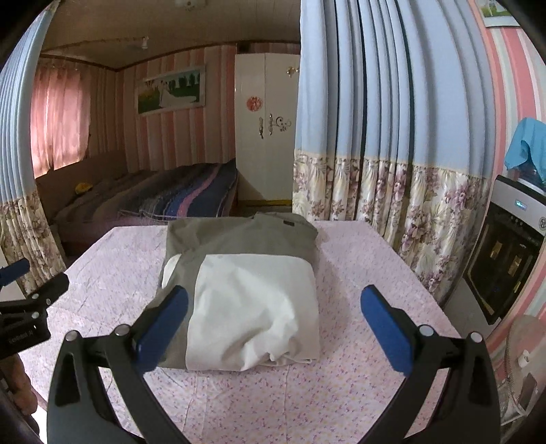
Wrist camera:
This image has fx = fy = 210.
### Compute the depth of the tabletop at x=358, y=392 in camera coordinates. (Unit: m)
0.20

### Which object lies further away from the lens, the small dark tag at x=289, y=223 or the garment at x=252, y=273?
small dark tag

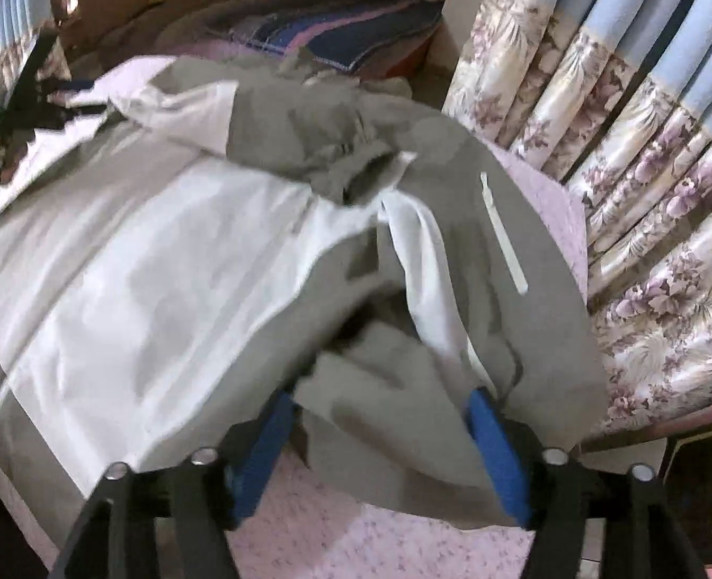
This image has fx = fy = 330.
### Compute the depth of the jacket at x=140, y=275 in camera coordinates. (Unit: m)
0.24

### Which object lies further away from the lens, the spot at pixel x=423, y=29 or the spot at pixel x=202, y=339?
spot at pixel x=423, y=29

